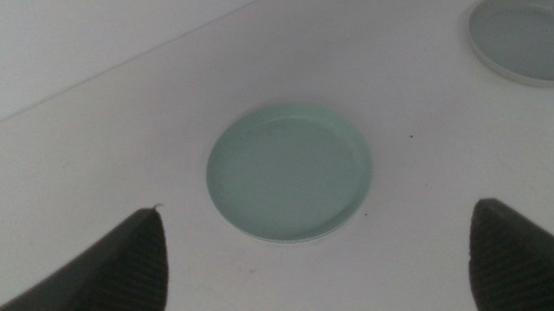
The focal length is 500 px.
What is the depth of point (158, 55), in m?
0.704
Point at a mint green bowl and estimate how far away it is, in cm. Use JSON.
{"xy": [288, 173], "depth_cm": 56.6}
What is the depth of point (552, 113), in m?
0.613
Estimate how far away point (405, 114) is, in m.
0.621
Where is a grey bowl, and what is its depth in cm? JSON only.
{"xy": [535, 38], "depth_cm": 69.5}
